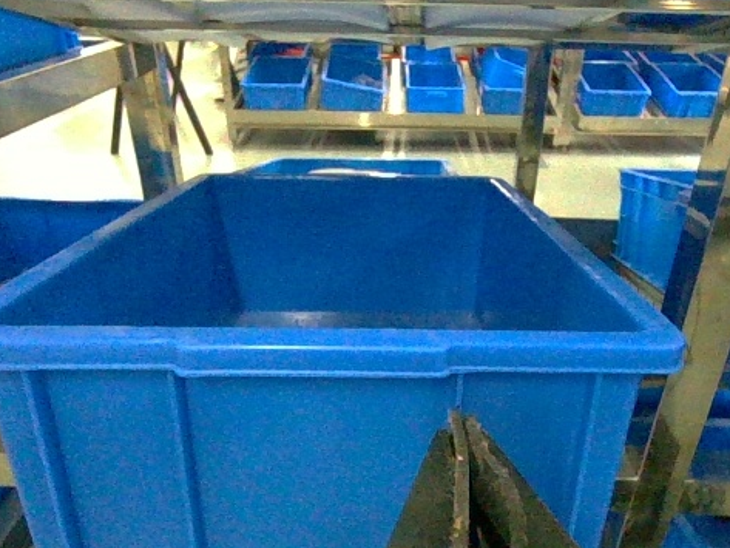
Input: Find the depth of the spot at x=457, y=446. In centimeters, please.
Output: The spot at x=457, y=446 sits about 8.6 cm away.
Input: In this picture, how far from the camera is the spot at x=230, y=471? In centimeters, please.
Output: Looks like 31.2 cm.
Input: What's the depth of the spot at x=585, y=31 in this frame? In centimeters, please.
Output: I'd estimate 79.1 cm.
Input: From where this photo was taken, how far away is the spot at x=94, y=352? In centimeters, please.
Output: That's 28.2 cm.
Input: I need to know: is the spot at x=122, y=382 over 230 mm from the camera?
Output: yes
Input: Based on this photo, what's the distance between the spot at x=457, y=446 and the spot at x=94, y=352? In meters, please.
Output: Around 0.237 m.
